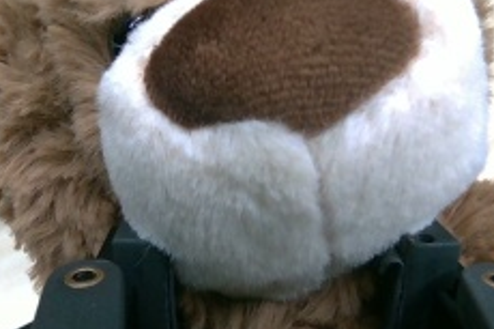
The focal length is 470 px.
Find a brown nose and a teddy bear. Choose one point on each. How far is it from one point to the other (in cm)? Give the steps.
Brown nose: at (297, 41), depth ≈ 7.1 cm
Teddy bear: at (200, 80), depth ≈ 7.3 cm
Offset in the image plane ≈ 1.6 cm
Depth offset = 7.3 - 7.1 = 0.2 cm
Straight-line distance = √(offset in the image plane² + depth offset²) = √(1.6² + 0.2²) = 1.6 cm
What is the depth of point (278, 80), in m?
0.070
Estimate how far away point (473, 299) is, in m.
0.067
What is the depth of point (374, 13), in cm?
7.2
